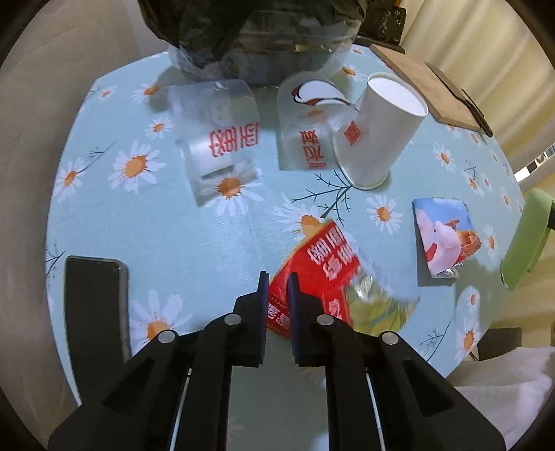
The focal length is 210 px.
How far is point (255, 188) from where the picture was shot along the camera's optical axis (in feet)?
0.58

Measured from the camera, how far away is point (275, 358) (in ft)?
0.44

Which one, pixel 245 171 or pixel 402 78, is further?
pixel 402 78

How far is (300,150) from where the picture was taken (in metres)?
0.20

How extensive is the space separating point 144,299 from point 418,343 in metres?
0.24

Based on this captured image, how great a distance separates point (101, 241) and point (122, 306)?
6.5 cm

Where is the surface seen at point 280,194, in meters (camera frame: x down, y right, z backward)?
(-0.026, 0.003, -0.177)

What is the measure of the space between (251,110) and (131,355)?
0.682 ft

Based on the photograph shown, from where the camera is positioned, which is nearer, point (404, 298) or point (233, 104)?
point (233, 104)

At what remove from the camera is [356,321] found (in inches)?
5.55

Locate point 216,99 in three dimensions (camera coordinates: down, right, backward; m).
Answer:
(-0.083, -0.039, -0.119)

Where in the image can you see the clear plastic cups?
[214, 135]

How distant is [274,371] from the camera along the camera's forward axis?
5.16 inches

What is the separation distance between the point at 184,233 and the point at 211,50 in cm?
15.7

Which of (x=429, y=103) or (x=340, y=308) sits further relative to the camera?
(x=429, y=103)

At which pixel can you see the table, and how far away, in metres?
[194, 236], 0.157 metres

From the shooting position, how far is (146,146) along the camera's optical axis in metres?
0.18

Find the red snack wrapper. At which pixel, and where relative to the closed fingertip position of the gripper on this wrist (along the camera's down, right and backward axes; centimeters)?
(321,274), offset (-0.3, 2.9, -0.6)

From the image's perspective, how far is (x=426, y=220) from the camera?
17.6 cm

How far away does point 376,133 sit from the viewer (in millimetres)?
134
